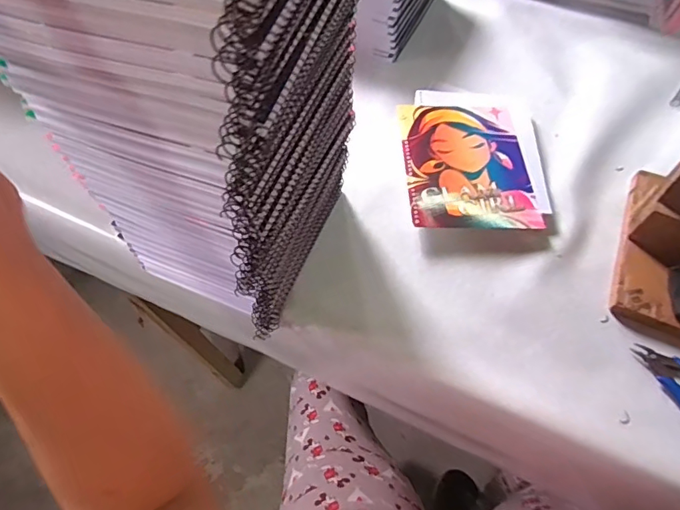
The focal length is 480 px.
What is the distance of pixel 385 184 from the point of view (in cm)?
60.4

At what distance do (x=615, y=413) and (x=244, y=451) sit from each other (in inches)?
39.56

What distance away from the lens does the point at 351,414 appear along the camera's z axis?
65.6 cm

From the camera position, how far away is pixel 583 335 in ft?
1.670

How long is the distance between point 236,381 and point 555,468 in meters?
0.872

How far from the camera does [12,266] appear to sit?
0.173m

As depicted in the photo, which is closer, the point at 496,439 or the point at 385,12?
the point at 496,439

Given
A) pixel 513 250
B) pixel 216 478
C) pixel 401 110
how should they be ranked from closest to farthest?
pixel 513 250 → pixel 401 110 → pixel 216 478

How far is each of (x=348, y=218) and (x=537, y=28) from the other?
462mm

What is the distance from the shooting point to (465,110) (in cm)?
64.5

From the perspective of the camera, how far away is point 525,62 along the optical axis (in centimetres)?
73.4

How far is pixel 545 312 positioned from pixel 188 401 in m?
0.951

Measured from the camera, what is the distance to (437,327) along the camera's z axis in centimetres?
50.2

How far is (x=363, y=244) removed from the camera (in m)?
0.548

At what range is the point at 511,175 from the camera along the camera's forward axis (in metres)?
0.588

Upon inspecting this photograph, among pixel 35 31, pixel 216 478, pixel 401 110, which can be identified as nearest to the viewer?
pixel 35 31

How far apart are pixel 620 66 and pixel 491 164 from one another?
315 mm

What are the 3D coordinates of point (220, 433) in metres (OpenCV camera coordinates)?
(-0.313, 0.461, 1.230)

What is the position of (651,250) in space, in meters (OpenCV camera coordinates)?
(0.326, -0.005, 0.536)

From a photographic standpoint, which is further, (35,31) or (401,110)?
(401,110)

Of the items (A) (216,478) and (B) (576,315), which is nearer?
(B) (576,315)

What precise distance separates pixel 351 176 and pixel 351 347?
8.69 inches

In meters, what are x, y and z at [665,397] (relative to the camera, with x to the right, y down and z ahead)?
(0.301, 0.133, 0.474)
